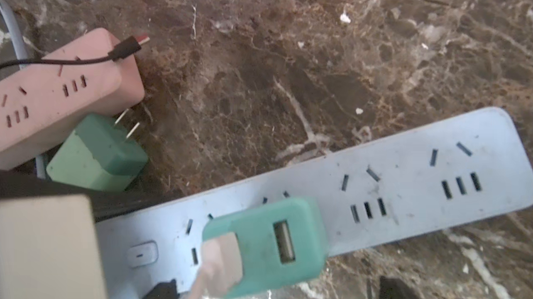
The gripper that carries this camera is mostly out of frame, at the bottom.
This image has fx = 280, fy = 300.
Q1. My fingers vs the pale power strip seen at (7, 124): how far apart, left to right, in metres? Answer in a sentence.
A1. Laterally, the pale power strip seen at (7, 124) lies away from the gripper tips by 0.173 m to the left.

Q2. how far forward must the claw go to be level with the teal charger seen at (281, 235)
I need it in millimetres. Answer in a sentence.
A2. The approach-axis offset between the TCP and the teal charger seen at (281, 235) is 19 mm.

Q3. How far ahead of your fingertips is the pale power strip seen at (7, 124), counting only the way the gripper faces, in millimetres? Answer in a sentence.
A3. The approach-axis offset between the TCP and the pale power strip seen at (7, 124) is 97 mm.

